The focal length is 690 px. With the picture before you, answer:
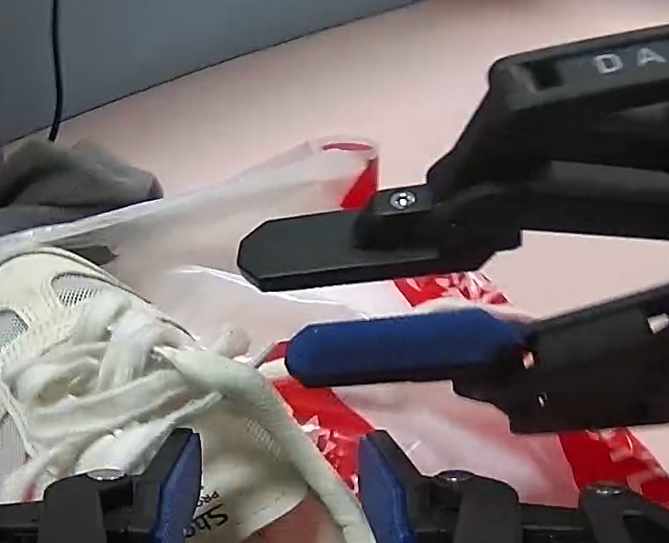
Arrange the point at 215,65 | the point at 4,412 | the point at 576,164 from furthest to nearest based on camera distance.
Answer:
the point at 215,65, the point at 4,412, the point at 576,164

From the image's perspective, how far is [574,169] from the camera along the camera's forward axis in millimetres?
126

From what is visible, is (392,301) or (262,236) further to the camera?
(392,301)

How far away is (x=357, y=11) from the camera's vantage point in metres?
0.50

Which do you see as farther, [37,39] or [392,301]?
[37,39]

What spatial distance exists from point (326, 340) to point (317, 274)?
3.5cm

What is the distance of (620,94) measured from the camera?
109 mm

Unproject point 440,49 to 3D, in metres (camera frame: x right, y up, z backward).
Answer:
(0.079, 0.161, -0.482)

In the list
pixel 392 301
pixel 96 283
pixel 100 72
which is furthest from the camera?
pixel 100 72

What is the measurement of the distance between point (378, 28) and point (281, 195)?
0.25 metres

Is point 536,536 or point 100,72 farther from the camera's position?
point 100,72

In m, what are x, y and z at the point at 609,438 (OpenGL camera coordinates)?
(0.098, -0.058, -0.224)

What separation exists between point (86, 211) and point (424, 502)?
22.4 centimetres

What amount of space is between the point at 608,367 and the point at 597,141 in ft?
0.25

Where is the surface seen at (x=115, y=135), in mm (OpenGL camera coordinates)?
(-129, 82, -389)

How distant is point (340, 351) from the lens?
18.0 cm

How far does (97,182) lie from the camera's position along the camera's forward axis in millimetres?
279

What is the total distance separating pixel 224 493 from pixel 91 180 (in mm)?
165

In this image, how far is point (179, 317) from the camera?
0.28 m

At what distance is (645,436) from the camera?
251 mm

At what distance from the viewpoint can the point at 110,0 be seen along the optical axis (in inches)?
14.41

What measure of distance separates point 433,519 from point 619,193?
0.07 meters

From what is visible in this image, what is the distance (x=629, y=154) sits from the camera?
12.1cm
